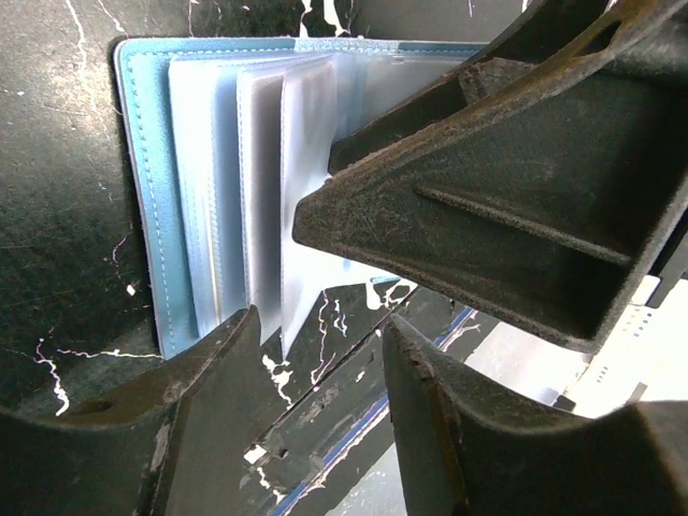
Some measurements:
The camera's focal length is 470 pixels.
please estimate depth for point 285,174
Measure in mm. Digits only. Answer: 131
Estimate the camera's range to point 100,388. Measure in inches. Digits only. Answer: 5.9
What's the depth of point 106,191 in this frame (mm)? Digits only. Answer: 128
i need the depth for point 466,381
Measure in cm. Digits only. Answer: 9.0
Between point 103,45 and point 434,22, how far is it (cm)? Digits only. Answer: 13.7
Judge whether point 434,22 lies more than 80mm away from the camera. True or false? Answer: True.
